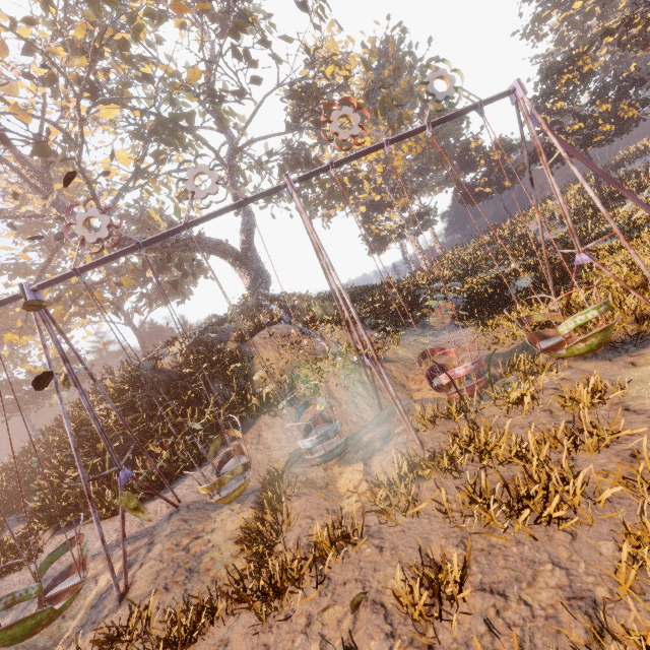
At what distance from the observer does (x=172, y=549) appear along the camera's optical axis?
6781 mm

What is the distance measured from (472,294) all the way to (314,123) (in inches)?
636

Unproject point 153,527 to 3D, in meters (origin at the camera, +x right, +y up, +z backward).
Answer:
(-4.48, -5.30, -8.51)

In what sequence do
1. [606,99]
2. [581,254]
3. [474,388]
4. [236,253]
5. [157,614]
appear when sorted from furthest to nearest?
1. [606,99]
2. [236,253]
3. [581,254]
4. [474,388]
5. [157,614]

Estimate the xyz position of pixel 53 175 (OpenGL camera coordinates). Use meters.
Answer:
(-29.75, 16.41, -35.59)

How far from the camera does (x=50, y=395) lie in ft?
132

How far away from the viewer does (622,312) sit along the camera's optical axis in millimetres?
7426

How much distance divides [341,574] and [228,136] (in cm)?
2706

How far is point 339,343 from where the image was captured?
14.1 m

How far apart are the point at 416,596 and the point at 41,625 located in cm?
690

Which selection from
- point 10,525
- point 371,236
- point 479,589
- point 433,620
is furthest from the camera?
point 371,236

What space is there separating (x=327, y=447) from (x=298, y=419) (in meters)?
1.12

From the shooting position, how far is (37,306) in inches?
207

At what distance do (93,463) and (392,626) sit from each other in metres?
13.4

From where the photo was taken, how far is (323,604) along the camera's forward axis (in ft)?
12.8

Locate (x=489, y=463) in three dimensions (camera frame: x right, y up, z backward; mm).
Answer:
(2519, -2129, -4992)

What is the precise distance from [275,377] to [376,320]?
6196mm

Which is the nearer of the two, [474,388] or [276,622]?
[276,622]

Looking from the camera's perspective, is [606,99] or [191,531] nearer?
[191,531]

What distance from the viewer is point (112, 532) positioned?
8.94 metres

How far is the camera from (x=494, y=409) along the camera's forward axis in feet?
19.8

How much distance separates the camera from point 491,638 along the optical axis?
2852mm
